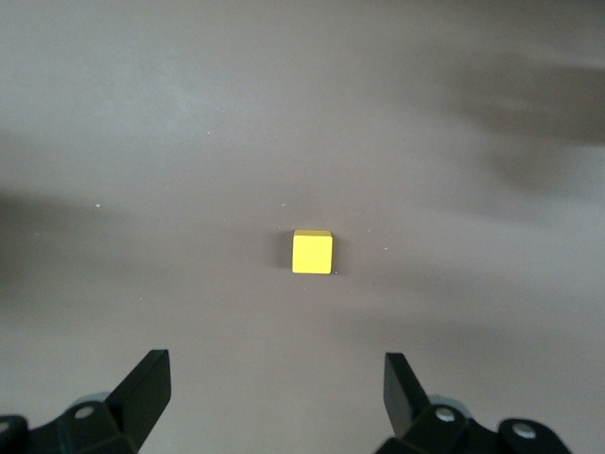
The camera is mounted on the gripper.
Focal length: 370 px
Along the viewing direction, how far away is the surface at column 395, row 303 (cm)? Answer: Approx. 53 centimeters.
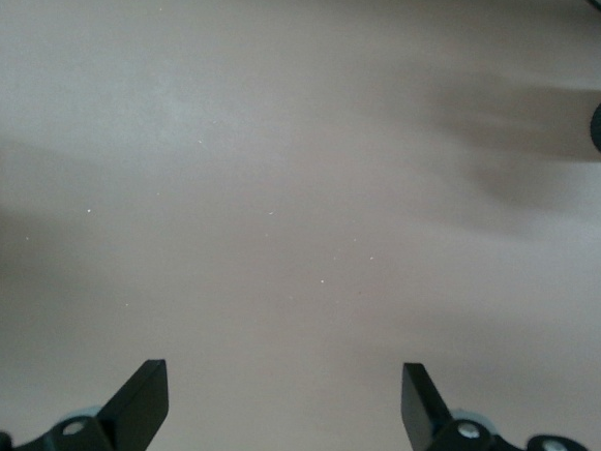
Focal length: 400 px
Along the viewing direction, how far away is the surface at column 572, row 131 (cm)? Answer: Approx. 53 centimeters.
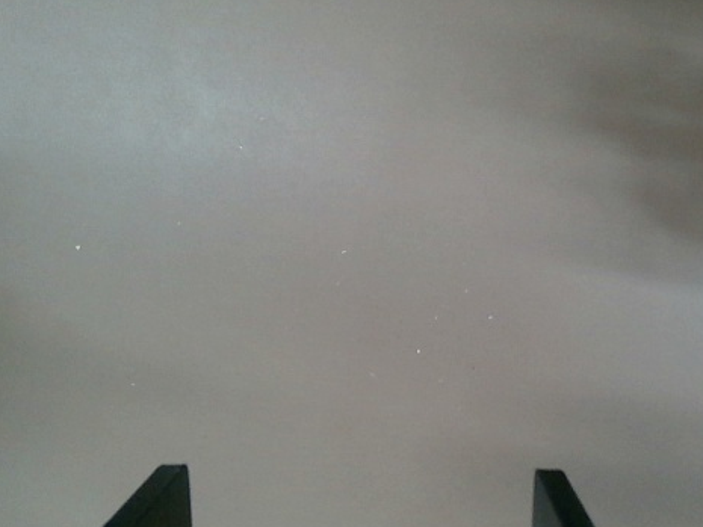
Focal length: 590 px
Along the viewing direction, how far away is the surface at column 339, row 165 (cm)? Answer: Approx. 57 centimeters.
